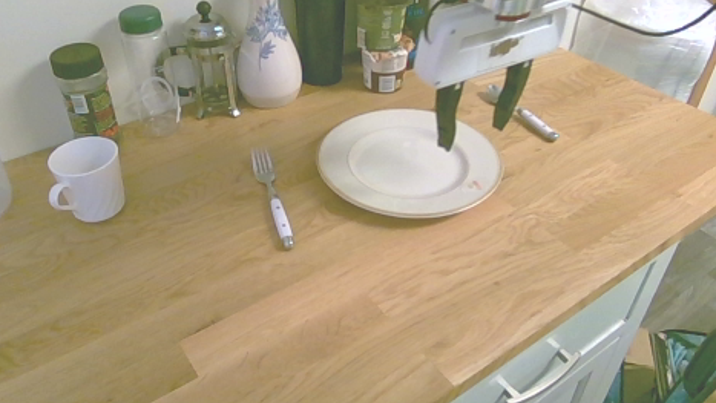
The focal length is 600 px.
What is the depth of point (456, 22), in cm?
60.4
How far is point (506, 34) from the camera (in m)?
0.657
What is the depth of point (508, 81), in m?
0.725
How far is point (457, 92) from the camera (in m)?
0.673
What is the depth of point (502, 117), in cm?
75.2
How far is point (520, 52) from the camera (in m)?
0.682
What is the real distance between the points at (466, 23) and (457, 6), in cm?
2.0
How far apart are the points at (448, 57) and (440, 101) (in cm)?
7.8
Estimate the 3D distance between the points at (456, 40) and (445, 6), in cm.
3.6
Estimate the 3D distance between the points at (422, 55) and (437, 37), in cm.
2.9
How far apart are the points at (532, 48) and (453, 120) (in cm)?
12.2
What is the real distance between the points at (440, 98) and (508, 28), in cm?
10.4
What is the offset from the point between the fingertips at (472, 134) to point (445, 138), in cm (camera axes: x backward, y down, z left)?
2.9, 0.7, 4.0
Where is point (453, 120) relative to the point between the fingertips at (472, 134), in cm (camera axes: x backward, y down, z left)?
5.3, -1.3, 3.6
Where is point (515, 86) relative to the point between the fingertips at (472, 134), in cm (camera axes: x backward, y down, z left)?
2.5, -5.6, -4.5
